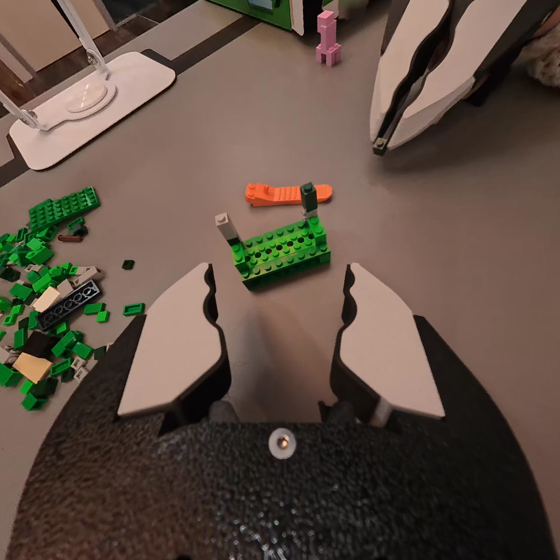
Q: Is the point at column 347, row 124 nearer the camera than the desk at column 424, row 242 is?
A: no
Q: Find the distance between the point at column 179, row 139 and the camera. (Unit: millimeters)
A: 268 mm
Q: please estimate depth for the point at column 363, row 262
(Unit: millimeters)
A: 169 mm
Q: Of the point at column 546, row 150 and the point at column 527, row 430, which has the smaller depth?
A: the point at column 527, row 430
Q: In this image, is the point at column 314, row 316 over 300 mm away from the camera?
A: no
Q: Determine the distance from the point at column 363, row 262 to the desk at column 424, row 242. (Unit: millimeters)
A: 45 mm
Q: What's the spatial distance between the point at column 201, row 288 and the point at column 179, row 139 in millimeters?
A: 246 mm
